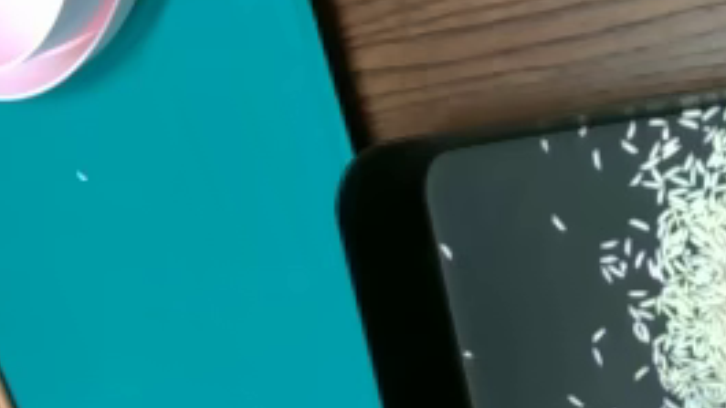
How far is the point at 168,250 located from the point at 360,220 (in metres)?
0.13

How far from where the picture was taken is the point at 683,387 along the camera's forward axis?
0.917 ft

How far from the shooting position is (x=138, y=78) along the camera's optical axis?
1.255 ft

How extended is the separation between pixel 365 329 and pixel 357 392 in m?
0.07

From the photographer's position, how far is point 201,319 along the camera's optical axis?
39.5 cm

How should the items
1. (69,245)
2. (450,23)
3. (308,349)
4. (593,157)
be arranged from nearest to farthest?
(593,157) → (450,23) → (308,349) → (69,245)

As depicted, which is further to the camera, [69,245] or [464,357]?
[69,245]

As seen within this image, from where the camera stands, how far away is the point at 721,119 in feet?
0.84

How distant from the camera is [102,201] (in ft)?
1.35

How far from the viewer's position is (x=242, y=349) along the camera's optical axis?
0.39 m

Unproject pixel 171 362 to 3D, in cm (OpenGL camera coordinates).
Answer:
(-8.4, -7.2, -41.2)

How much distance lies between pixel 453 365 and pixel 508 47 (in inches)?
4.60

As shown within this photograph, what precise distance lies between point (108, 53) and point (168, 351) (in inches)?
5.19

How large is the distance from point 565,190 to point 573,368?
0.06 meters

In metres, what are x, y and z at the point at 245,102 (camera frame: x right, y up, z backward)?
(-0.044, 0.039, -0.354)

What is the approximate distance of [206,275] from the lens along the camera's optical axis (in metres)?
0.39

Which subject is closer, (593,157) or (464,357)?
(593,157)

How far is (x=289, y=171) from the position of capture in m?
0.35

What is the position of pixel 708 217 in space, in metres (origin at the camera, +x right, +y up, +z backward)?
(0.106, -0.004, -0.263)

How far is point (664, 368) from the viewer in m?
0.28

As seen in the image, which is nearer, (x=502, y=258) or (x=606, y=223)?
(x=606, y=223)

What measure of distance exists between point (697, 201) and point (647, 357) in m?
0.06

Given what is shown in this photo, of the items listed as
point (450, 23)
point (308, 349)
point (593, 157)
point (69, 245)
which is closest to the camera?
point (593, 157)
